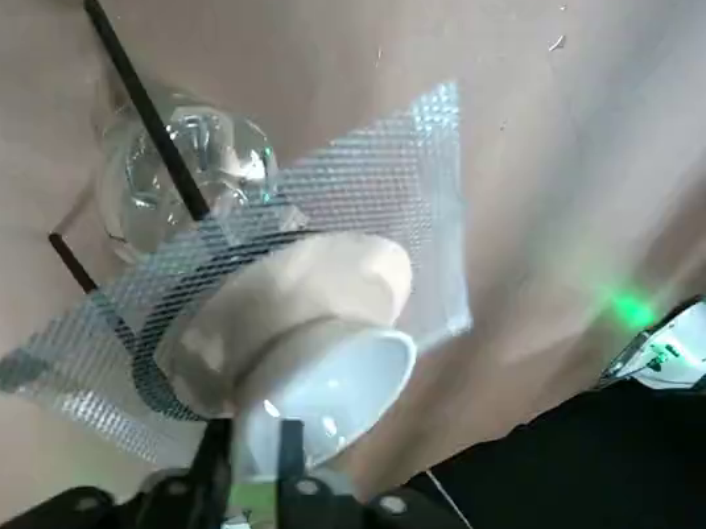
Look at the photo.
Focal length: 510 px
What is the remaining forward travel for the fingers to reach the tripod @ (x=145, y=103)? Answer: In the gripper's forward direction, the gap from the tips to the tripod @ (x=145, y=103) measures 1.8 cm.
Exercise: find the lateral displacement from the fingertips to the crucible @ (x=343, y=372). Answer: I need to move sideways to line up with the crucible @ (x=343, y=372), and the move is 2.5 cm right.
how far should the hand go to the side and up or down to be in front of the tripod @ (x=145, y=103) Answer: The lateral and vertical move bringing the gripper in line with the tripod @ (x=145, y=103) is 3.6 cm left and 10.5 cm up.
up/down in my cam frame to face the crucible @ (x=343, y=372) Answer: Per the wrist feed, pointing the jaws at the crucible @ (x=343, y=372) needs a move up.
